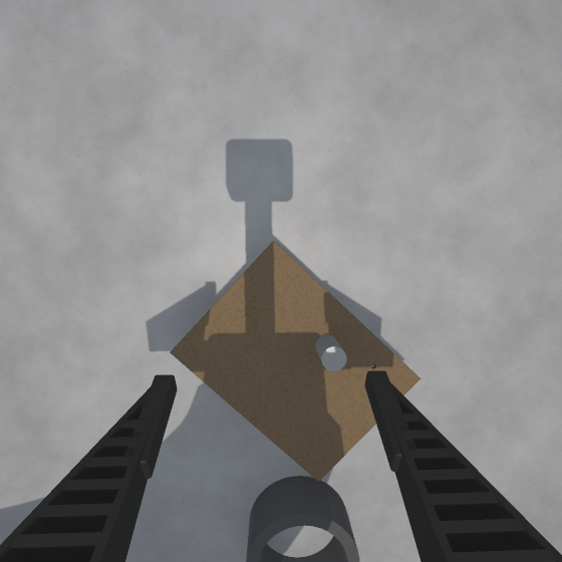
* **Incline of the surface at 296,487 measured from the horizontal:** 90 deg
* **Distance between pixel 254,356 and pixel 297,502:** 14.0cm
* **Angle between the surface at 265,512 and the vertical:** 0 deg
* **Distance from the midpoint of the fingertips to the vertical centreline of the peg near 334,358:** 5.1cm
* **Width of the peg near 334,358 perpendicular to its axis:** 1.7cm
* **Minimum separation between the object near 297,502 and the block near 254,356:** 3.0cm
